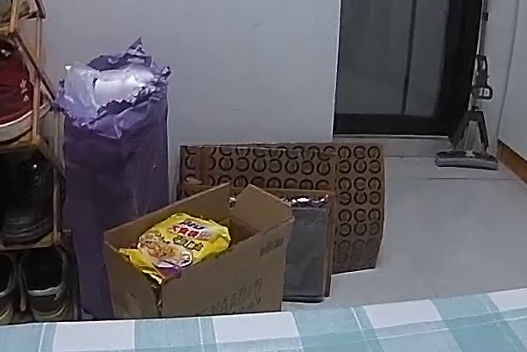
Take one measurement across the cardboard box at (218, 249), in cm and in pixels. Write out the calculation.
Real span ≈ 33.5 cm
Opposite edges: (104, 256), (286, 246)
Span in the image = √((286 - 104)² + (256 - 246)²) = 182 px
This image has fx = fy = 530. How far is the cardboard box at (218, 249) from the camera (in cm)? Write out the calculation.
Distance from the camera = focal length · real span / span in the image = 530 · 33.5 / 182 = 97.6 cm
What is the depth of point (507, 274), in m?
1.303
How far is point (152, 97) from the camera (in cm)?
82.8
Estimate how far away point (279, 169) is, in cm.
118.8
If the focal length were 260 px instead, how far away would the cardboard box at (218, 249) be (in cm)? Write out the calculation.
Distance from the camera = focal length · real span / span in the image = 260 · 33.5 / 182 = 47.9 cm
